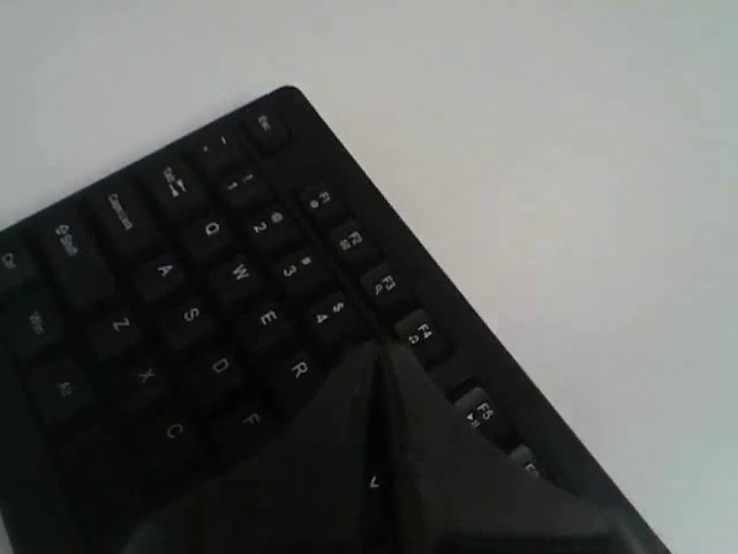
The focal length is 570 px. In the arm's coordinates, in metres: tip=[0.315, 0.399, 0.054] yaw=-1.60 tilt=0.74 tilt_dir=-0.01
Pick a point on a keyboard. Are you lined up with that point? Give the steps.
Keyboard: pixel (186, 299)
Spot straight below the gripper: (371, 435)
Gap right in the picture: about -0.058 m
Gap up in the picture: about 0.039 m
Picture right, in the arm's axes = (cos(yaw), sin(yaw)) = (cos(-1.60), sin(-1.60)) = (-0.029, -1.000)
Picture up, in the arm's axes = (-sin(yaw), cos(yaw)) = (1.000, -0.029)
Move = gap right * picture right + gap up * picture up = -0.058 * (-0.029, -1.000) + 0.039 * (1.000, -0.029) = (0.041, 0.057) m
New position = tip + move = (0.315, 0.399) + (0.041, 0.057) = (0.356, 0.456) m
Length of the move = sqrt(0.041^2 + 0.057^2) = 0.070 m
Lined up (within 0.02 m)? 0.070 >= 0.02, so no
